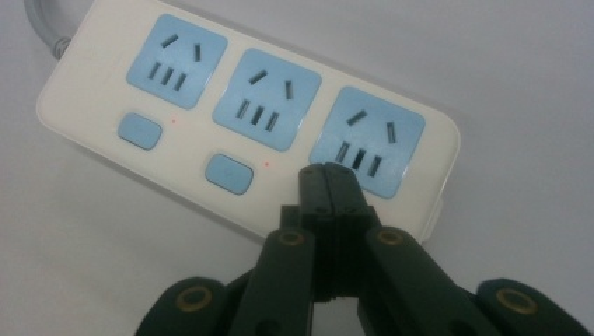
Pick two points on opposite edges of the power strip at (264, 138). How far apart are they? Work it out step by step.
Actual span ≈ 16.4 cm
Opposite edges: (63, 58), (439, 208)
Apparent span = √((439 - 63)² + (208 - 58)²) = 405 px
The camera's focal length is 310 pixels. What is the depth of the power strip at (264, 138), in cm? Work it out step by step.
Distance = focal length × actual span / apparent span = 310 × 16.4 / 405 = 12.6 cm
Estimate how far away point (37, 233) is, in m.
0.149
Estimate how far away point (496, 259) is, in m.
0.129
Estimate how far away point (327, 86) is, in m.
0.116
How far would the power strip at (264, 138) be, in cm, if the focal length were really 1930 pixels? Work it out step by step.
Distance = focal length × actual span / apparent span = 1930 × 16.4 / 405 = 78.2 cm
